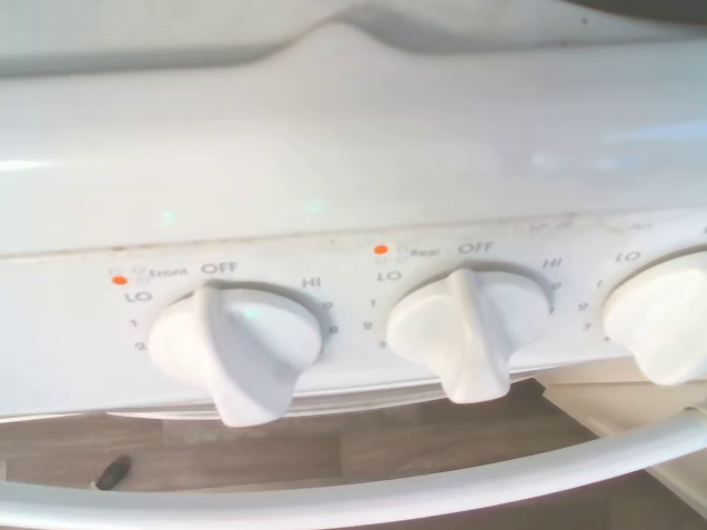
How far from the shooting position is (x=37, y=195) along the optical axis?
0.151 metres

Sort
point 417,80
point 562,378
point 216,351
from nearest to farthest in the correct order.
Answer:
point 417,80, point 216,351, point 562,378

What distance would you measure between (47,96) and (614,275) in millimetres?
160

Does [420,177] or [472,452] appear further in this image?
[472,452]

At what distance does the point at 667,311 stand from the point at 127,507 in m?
0.216

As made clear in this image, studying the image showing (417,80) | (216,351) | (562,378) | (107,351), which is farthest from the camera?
(562,378)

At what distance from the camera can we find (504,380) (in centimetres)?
19.8

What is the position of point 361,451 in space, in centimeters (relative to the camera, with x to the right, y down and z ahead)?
(1.2, 29.2, 104.1)

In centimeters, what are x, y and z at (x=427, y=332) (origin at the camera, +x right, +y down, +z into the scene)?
(2.2, 2.0, 19.6)

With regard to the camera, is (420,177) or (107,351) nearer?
(420,177)

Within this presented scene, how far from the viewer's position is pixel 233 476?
1.027 metres

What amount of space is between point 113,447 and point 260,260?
3.137ft

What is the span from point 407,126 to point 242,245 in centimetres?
5.3

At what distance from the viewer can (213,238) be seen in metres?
0.168

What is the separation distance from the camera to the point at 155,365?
0.214m

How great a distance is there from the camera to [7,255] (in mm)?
165

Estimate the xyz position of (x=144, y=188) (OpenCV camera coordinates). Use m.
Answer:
(-0.048, -0.018, 0.154)

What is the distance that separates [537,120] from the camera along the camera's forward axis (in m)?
0.155

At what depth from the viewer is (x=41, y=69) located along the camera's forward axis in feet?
0.523

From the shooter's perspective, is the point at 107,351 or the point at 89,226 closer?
the point at 89,226

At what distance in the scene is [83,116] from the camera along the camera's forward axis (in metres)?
0.147

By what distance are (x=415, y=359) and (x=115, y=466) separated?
0.922 meters

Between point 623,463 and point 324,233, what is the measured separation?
0.192 meters
